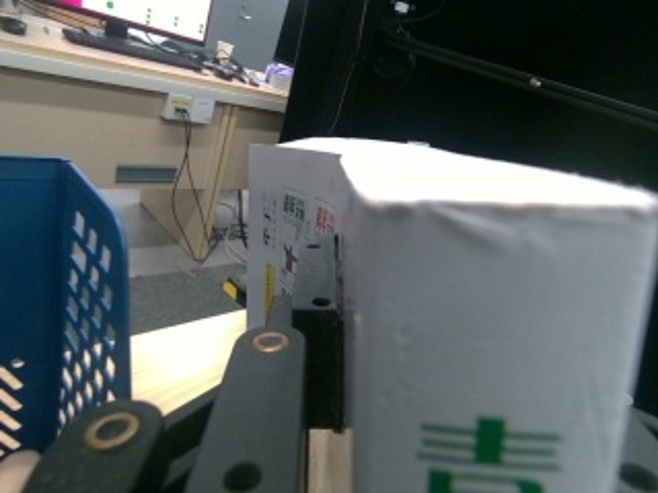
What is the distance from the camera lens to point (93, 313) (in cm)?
23.7

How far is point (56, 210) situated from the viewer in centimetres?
25.3

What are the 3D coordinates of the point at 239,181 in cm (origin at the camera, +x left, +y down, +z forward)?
(37.1, -26.9, 185.1)

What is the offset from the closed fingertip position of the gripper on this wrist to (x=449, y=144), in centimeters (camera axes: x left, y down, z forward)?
(-38.3, -33.9, 134.0)

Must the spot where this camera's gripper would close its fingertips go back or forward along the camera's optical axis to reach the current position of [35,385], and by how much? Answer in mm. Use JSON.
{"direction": "forward", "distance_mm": 184}

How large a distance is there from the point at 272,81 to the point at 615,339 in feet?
6.615

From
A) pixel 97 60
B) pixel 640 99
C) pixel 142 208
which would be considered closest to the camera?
pixel 640 99

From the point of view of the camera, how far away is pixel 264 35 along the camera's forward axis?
475.0cm

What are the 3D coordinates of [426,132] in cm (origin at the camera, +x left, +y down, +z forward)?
(-33.3, -38.9, 151.5)

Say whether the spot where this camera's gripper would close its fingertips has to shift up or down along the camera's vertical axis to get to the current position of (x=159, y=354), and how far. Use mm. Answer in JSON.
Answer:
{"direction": "down", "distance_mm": 119}

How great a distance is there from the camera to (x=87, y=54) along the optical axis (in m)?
1.268

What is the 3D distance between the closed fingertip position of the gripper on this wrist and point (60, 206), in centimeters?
21.6

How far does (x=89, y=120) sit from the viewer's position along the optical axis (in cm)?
133.4

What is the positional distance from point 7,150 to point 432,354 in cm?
152.0

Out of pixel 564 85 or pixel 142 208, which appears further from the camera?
pixel 142 208

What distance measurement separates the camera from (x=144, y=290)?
1.604 metres

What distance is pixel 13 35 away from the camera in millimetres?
1180

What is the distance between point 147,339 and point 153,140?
1144mm

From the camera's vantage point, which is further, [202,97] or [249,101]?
[249,101]

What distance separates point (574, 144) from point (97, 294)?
122.0 cm

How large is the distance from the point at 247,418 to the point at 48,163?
23.7 cm

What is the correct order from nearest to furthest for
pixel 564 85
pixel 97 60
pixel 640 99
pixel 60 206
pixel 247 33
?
pixel 60 206
pixel 640 99
pixel 564 85
pixel 97 60
pixel 247 33

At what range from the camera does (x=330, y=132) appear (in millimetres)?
1589

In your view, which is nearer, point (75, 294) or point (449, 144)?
point (75, 294)

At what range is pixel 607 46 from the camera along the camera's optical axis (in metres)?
1.088

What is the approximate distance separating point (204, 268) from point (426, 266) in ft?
6.209

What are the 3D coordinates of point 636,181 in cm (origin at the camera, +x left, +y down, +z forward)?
(-72.8, -15.3, 104.5)
